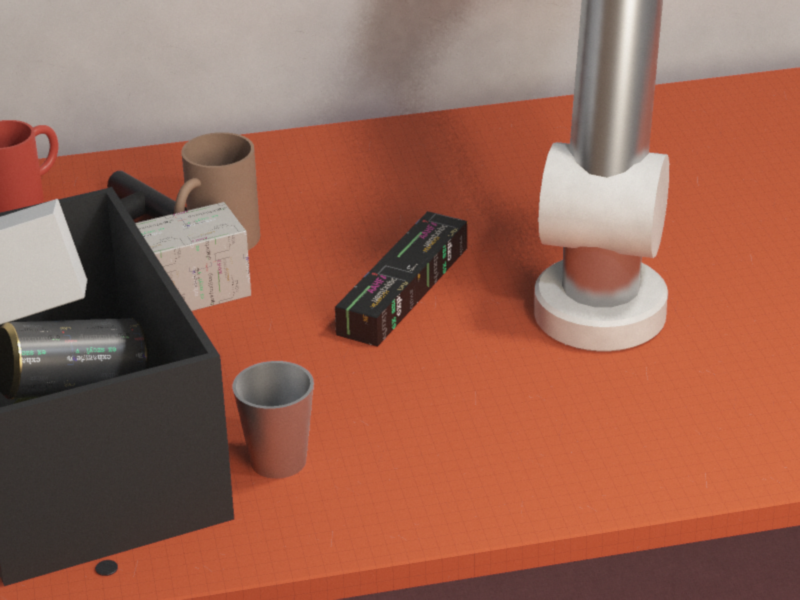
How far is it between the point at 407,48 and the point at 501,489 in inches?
32.10

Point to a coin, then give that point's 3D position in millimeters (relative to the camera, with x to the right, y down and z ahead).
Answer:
(106, 567), at (-242, 221, 1633)

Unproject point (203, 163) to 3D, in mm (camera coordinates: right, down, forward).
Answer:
(-204, -141, 2052)

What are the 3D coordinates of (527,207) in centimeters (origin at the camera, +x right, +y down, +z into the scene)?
(13.6, -9.8, 210.7)

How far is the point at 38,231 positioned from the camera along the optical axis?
66.08 inches

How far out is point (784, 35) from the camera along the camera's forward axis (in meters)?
2.477

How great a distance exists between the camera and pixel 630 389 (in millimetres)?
1829

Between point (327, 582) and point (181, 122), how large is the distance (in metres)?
0.884

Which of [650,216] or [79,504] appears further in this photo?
[650,216]

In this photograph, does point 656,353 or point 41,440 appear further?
point 656,353

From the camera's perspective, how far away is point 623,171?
1813mm

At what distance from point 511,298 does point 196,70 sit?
1.893ft

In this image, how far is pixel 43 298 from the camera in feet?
5.558

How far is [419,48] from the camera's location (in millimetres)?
2379

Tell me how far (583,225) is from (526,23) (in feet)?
2.060

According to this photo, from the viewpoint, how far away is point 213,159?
2055 mm

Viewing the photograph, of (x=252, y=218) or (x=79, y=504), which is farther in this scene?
(x=252, y=218)

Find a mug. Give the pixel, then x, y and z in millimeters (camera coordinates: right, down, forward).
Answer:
(221,178), at (-179, -122, 1988)

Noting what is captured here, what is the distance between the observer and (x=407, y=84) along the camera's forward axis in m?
2.402
